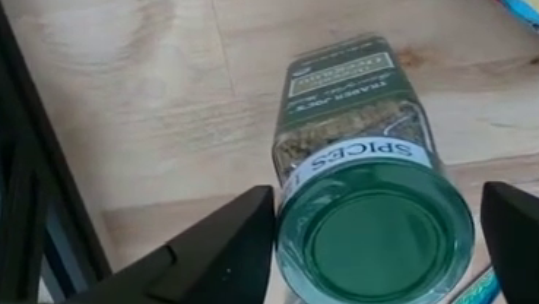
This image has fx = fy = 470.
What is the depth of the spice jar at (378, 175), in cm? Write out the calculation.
True span: about 3.8 cm
Edges: (279, 221), (435, 150)
Span in pixels = sqrt((435 - 279)^2 + (221 - 150)^2) = 171 px
Distance = focal length * true span / span in pixels = 470 * 3.8 / 171 = 10.4 cm
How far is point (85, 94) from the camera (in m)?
0.204
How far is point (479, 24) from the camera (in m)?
0.190
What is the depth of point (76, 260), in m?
0.212
